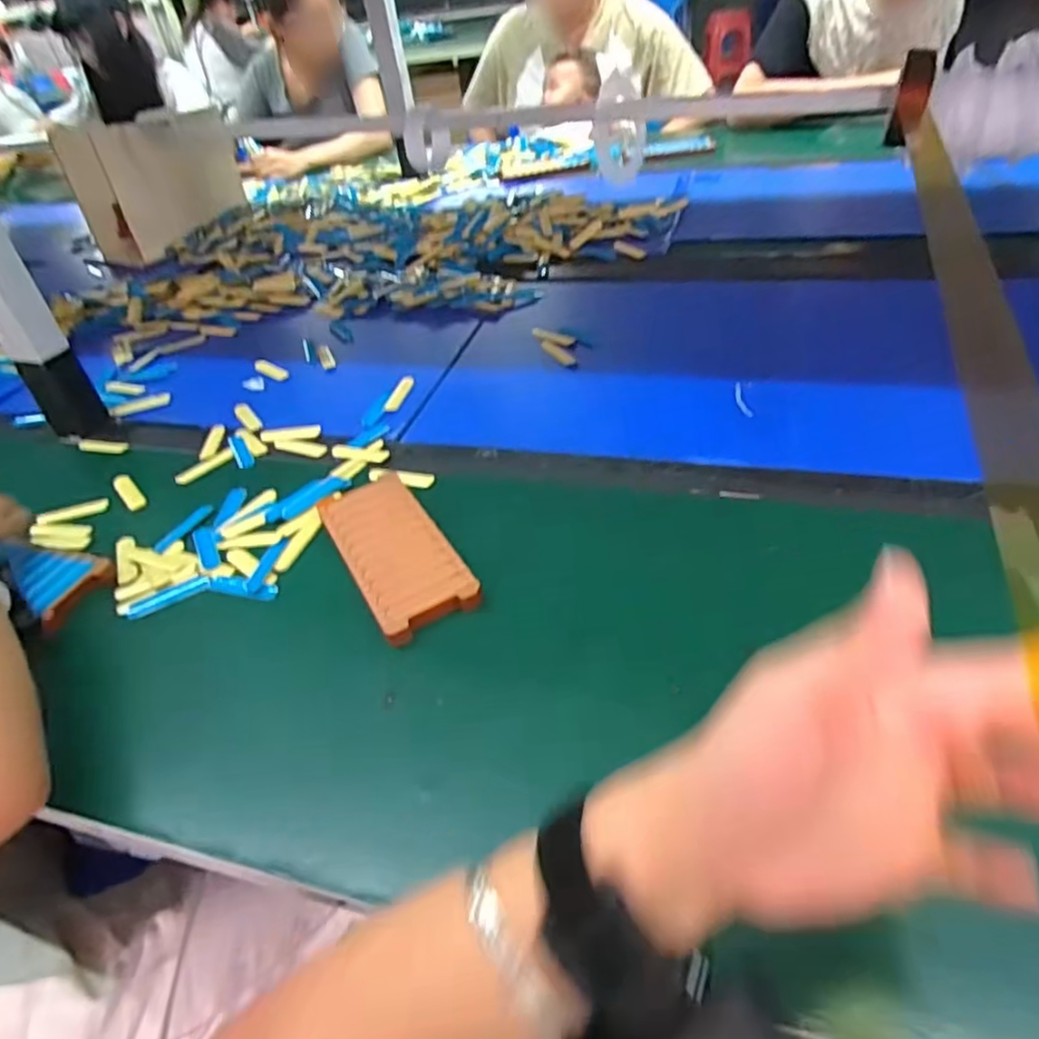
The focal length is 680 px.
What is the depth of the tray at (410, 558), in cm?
53.1
